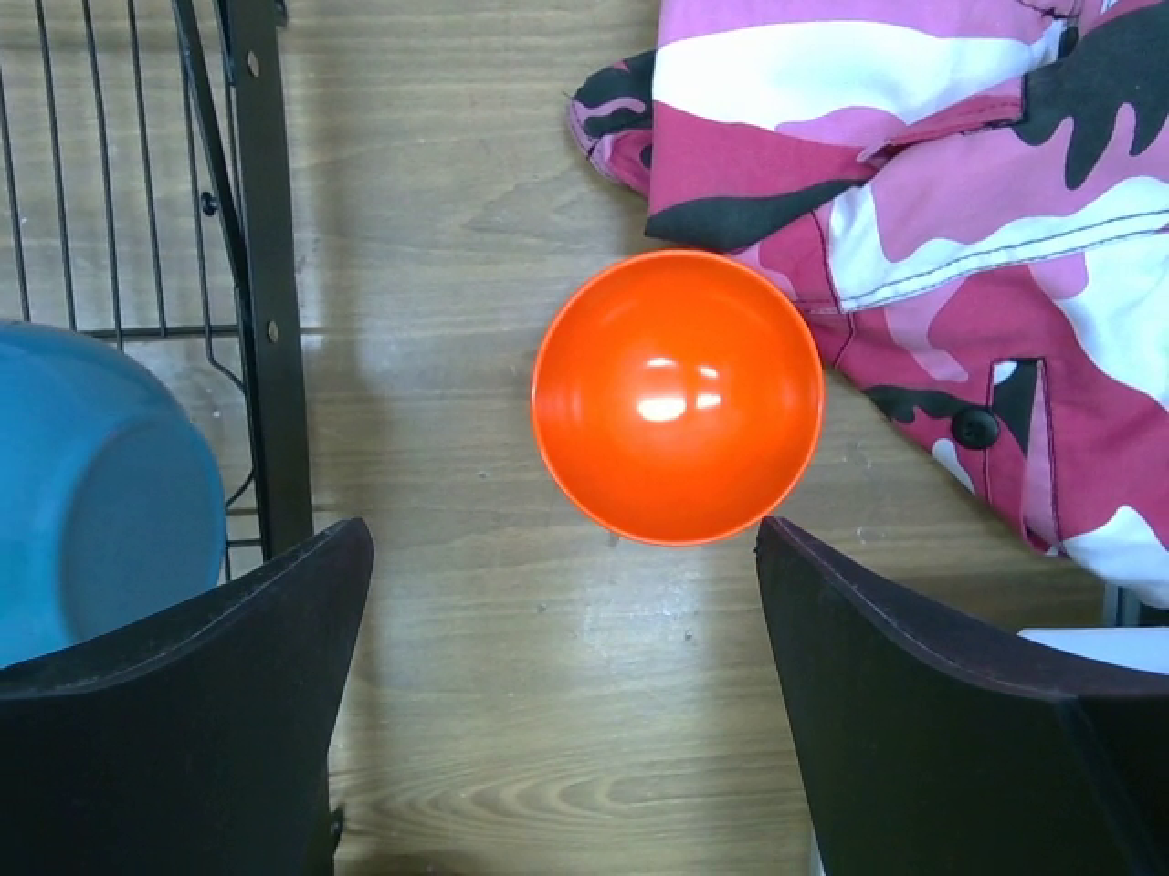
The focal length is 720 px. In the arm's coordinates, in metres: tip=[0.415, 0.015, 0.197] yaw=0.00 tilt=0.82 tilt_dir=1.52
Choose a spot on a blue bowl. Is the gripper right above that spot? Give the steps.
Blue bowl: at (112, 488)
Going straight down, the gripper lands at: (554, 476)
Offset right in the image ~ -0.108 m
Offset up in the image ~ 0.008 m
Image right, in the arm's axes = (cos(yaw), sin(yaw)) = (cos(0.00), sin(0.00)) = (1.000, 0.000)
Image up, in the arm's axes = (-sin(yaw), cos(yaw)) = (0.000, 1.000)
Move = offset right * image right + offset up * image up = -0.108 * (1.000, 0.000) + 0.008 * (0.000, 1.000) = (-0.108, 0.008) m
Goal = tip + move = (0.415, 0.015) + (-0.108, 0.008) = (0.307, 0.023) m
Length of the move = sqrt((-0.108)**2 + 0.008**2) = 0.108 m
Lined up (within 0.02 m)? 0.108 >= 0.02, so no
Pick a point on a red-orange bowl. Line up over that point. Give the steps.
Red-orange bowl: at (680, 378)
Going straight down, the gripper lands at: (554, 476)
Offset right in the image ~ 0.053 m
Offset up in the image ~ 0.037 m
Image right, in the arm's axes = (cos(yaw), sin(yaw)) = (cos(0.00), sin(0.00)) = (1.000, 0.000)
Image up, in the arm's axes = (-sin(yaw), cos(yaw)) = (0.000, 1.000)
Move = offset right * image right + offset up * image up = 0.053 * (1.000, 0.000) + 0.037 * (0.000, 1.000) = (0.053, 0.037) m
Goal = tip + move = (0.415, 0.015) + (0.053, 0.037) = (0.468, 0.052) m
Length of the move = sqrt(0.053**2 + 0.037**2) = 0.065 m
Lined up before the move (within 0.02 m)? 0.065 >= 0.02, so no
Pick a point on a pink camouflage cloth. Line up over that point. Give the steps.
Pink camouflage cloth: at (939, 168)
Going straight down, the gripper lands at: (554, 476)
Offset right in the image ~ 0.132 m
Offset up in the image ~ 0.106 m
Image right, in the arm's axes = (cos(yaw), sin(yaw)) = (cos(0.00), sin(0.00)) = (1.000, 0.000)
Image up, in the arm's axes = (-sin(yaw), cos(yaw)) = (0.000, 1.000)
Move = offset right * image right + offset up * image up = 0.132 * (1.000, 0.000) + 0.106 * (0.000, 1.000) = (0.132, 0.106) m
Goal = tip + move = (0.415, 0.015) + (0.132, 0.106) = (0.547, 0.121) m
Length of the move = sqrt(0.132**2 + 0.106**2) = 0.169 m
Lined up before the move (within 0.02 m)? 0.169 >= 0.02, so no
